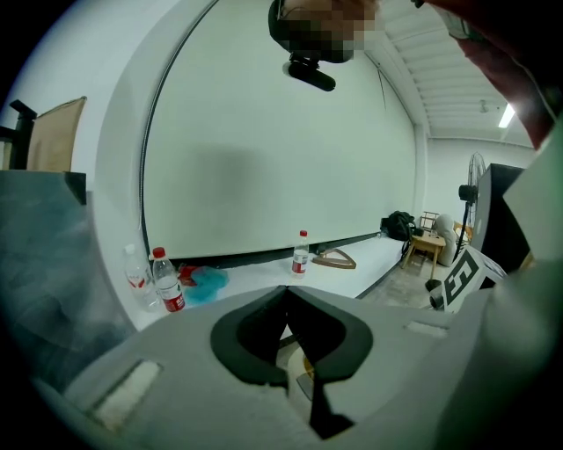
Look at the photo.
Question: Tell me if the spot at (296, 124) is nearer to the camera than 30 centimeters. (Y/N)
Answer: N.

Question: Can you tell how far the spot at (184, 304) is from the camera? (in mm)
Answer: 314 millimeters.

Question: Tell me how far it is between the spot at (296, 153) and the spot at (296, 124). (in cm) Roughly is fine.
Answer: 14 centimeters.

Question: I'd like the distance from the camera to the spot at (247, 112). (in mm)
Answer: 422 millimeters.

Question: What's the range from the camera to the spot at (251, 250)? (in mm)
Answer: 574 millimeters.

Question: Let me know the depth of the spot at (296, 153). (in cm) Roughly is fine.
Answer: 57 centimeters.

